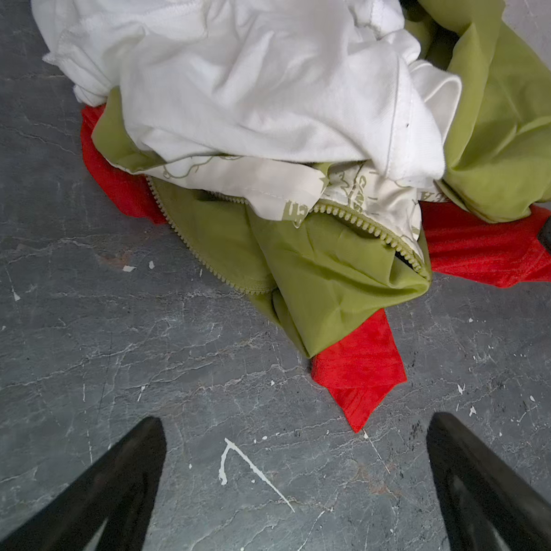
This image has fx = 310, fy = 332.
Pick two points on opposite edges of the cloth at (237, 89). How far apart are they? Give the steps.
True size ≈ 23.7 cm
Edges: (75, 89), (459, 89)
Size in pixels = 459 - 75 = 384 px
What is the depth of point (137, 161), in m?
0.184
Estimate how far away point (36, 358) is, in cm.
17.7
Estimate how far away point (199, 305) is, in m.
0.225
